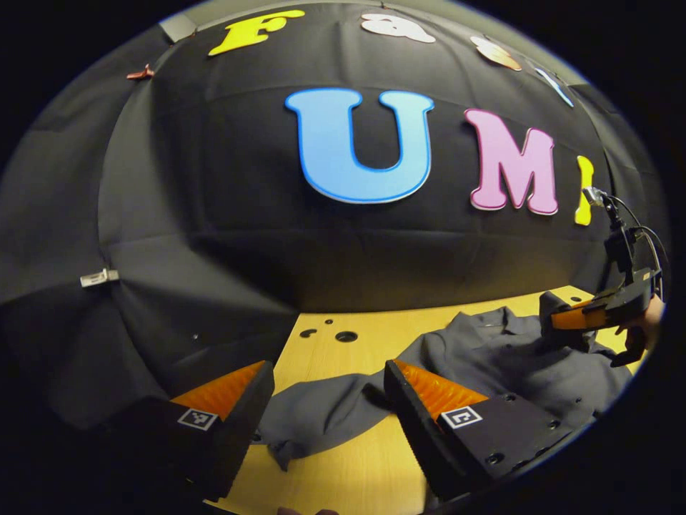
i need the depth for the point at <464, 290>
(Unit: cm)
58.5

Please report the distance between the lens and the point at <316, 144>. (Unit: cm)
41.7

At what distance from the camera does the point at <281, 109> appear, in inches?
15.0

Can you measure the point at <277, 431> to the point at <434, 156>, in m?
0.639

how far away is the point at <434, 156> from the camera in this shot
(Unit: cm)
43.8

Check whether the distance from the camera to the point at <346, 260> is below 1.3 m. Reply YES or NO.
YES

